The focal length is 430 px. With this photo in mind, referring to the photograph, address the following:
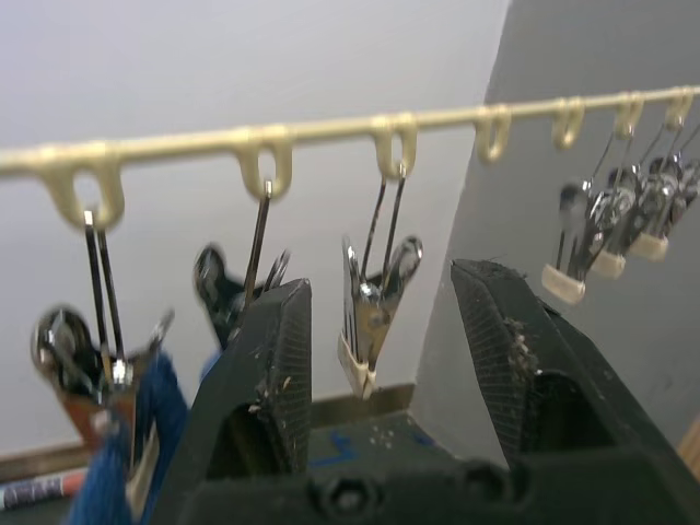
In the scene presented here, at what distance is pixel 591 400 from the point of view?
0.205ft

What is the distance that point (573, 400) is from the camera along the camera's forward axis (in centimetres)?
6.5

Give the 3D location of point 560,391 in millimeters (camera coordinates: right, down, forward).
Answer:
(32, 19, 66)

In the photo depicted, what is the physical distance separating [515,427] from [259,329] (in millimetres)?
47

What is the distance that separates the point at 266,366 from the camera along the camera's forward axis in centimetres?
7.1

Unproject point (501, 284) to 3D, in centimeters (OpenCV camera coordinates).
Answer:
(3.0, 0.4, 8.5)

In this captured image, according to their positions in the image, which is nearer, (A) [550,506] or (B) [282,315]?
(A) [550,506]

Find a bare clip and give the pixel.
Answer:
(372,317)

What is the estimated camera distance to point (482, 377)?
0.280 feet

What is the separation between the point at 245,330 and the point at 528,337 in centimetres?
4.9

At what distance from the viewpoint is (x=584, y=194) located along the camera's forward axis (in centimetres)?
18.1

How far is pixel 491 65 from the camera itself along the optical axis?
0.83 meters

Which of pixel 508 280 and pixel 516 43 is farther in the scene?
pixel 516 43

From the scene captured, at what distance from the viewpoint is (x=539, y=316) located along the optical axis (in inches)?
2.95

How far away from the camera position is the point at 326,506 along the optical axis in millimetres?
53

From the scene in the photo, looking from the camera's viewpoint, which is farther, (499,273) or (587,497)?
(499,273)
